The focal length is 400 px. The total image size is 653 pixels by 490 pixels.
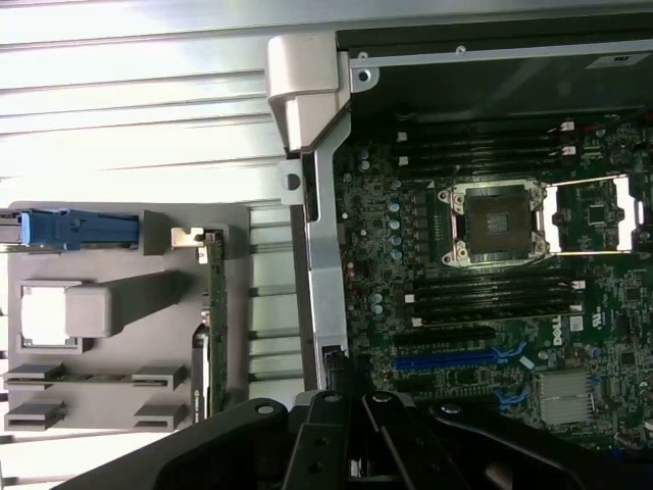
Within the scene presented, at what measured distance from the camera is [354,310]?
1.156 ft

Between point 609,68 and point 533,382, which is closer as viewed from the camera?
point 609,68

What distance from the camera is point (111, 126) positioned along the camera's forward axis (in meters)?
0.368

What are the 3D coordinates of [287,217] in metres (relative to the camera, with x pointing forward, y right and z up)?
(0.370, -0.035, 0.029)

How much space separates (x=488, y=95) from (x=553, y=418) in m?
0.283

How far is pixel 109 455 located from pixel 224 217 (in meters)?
0.251

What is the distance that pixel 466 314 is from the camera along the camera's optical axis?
13.86 inches

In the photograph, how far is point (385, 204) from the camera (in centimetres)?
35.1

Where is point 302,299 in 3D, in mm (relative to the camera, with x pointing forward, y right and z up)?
(356, -20, -44)

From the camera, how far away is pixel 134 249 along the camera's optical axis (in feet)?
1.092

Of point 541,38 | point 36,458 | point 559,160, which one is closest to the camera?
point 541,38

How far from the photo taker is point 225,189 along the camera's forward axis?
36.9 cm

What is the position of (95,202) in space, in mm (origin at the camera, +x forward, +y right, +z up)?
(366, -211, 43)

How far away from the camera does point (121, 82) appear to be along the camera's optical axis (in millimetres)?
367

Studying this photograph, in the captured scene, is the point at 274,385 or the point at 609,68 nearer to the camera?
the point at 609,68

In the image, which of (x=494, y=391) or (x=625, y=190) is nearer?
(x=625, y=190)

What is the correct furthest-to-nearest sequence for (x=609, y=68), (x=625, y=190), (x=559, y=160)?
(x=559, y=160) → (x=625, y=190) → (x=609, y=68)

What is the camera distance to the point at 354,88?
20.3 cm

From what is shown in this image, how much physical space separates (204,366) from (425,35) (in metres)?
0.254

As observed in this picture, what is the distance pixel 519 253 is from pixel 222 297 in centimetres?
25.9

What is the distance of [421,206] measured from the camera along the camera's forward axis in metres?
0.347

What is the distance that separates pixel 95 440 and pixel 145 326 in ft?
0.405

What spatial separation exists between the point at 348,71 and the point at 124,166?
0.259 m
